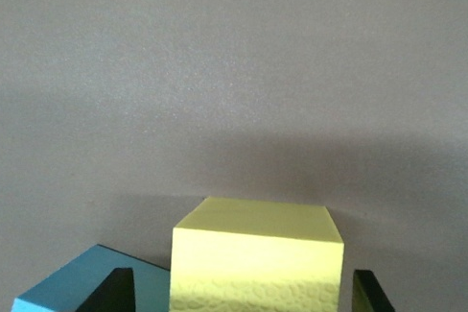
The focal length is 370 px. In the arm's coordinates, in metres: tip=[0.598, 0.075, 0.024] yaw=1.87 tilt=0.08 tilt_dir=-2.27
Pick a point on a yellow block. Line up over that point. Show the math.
Yellow block: pixel (256, 273)
Where the gripper would land: (243, 293)
Offset right in the image ≈ 0.009 m
Offset up in the image ≈ 0.021 m
Image right, in the arm's axes = (cos(yaw), sin(yaw)) = (cos(1.87), sin(1.87)) = (-0.295, 0.956)
Image up, in the arm's axes = (-sin(yaw), cos(yaw)) = (-0.956, -0.295)
Move = offset right · image right + offset up · image up = 0.009 · (-0.295, 0.956) + 0.021 · (-0.956, -0.295) = (-0.023, 0.002) m
Target = tip + move = (0.598, 0.075) + (-0.023, 0.002) = (0.575, 0.077) m
Length of the move = √((-0.023)² + 0.002²) = 0.023 m
Lined up before moving (within 0.02 m)? 0.023 ≥ 0.02, so no
